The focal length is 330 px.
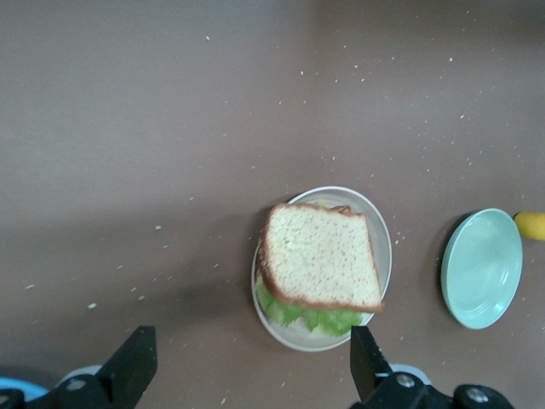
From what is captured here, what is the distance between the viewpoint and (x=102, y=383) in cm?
11.1

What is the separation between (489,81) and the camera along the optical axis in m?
0.545

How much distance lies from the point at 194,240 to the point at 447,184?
1.312 ft

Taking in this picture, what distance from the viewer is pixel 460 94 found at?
0.515m

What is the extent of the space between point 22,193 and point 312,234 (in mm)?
268

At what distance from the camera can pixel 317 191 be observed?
38.5cm

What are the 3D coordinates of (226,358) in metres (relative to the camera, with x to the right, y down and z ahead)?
(-0.056, 0.170, 0.373)

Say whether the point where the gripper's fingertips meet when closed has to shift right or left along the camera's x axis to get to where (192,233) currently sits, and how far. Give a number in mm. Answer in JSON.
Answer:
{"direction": "left", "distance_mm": 77}

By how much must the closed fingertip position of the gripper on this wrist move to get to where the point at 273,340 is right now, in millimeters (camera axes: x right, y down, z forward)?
(8, 98, 236)

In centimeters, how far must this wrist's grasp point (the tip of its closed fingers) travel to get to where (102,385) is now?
7.3

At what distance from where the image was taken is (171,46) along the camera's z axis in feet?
1.057

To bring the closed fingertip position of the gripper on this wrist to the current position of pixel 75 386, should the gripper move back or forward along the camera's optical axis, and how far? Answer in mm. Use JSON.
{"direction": "back", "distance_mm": 63}

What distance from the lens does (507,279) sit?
0.578m

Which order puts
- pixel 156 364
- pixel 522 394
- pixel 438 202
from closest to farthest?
pixel 156 364, pixel 438 202, pixel 522 394

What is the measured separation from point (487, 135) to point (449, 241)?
7.86 inches

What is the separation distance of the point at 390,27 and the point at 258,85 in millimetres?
219

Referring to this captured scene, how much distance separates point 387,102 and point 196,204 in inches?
11.59

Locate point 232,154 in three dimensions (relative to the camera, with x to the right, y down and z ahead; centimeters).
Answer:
(-4.7, -5.8, 35.9)

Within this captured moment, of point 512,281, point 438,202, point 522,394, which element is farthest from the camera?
point 522,394

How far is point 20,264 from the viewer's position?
0.282m

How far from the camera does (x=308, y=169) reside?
0.403 metres

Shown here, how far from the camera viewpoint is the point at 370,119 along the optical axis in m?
0.438

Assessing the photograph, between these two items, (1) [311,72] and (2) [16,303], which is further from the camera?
(1) [311,72]

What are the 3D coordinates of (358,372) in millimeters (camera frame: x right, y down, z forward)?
(34, 67, 133)

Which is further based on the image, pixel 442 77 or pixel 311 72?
pixel 442 77

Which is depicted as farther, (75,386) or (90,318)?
(90,318)

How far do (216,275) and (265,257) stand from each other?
0.230ft
